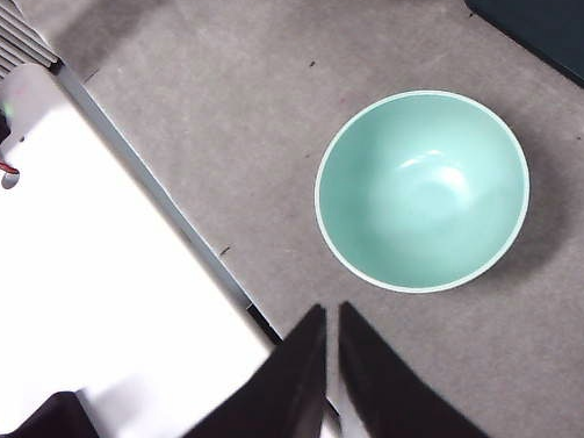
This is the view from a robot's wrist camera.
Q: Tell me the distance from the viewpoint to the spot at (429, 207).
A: About 13.3 in.
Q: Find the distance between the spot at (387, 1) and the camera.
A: About 15.4 in.
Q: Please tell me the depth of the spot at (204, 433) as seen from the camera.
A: About 3.0 in.
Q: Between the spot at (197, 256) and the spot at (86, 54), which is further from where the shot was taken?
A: The spot at (86, 54).
